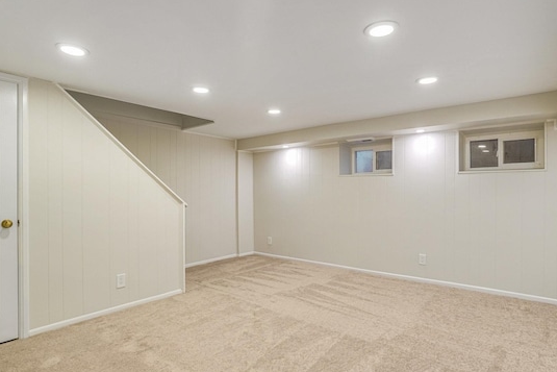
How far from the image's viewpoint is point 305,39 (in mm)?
2011

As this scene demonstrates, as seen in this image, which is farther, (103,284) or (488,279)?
(488,279)

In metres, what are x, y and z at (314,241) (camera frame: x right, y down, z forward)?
(0.60, 0.90, 5.22)

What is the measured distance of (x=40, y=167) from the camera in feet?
8.97

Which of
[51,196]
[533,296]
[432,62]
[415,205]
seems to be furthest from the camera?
[415,205]

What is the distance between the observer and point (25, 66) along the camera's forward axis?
96.9 inches

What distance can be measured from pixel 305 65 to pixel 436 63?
3.16 feet

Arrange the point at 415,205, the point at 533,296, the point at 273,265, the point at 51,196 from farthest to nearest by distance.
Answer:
the point at 273,265, the point at 415,205, the point at 533,296, the point at 51,196

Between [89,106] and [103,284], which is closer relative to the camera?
[103,284]

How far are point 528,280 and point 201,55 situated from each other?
13.0ft

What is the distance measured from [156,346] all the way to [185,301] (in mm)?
997

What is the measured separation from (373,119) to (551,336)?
2791 mm

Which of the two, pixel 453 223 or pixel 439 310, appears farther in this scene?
pixel 453 223

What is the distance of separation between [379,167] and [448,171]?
968mm

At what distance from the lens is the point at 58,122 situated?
2.85m

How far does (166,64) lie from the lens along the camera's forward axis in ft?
8.01

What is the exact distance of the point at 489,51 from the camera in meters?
2.17

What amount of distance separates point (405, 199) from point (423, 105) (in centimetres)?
129

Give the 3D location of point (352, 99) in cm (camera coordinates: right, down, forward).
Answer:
(77, -90, 334)

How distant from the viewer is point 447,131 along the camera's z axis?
155 inches

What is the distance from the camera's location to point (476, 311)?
123 inches

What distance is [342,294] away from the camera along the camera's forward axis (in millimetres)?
3679

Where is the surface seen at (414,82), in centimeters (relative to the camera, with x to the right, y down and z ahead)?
(119, -90, 281)
